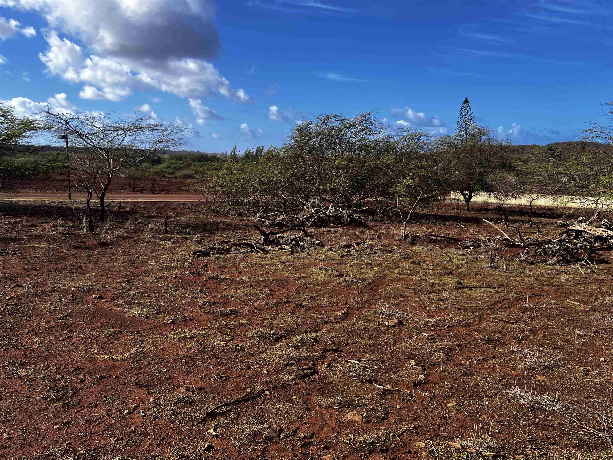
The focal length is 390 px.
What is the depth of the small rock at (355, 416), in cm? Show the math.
Opposite edges: (345, 415), (363, 417)
Actual size ≈ 13.5 cm
Size in pixels = √((363 − 345)² + (417 − 415)²) = 18 px
Distance = focal length × actual size / size in pixels = 390 × 13.5 / 18 = 292.5 cm
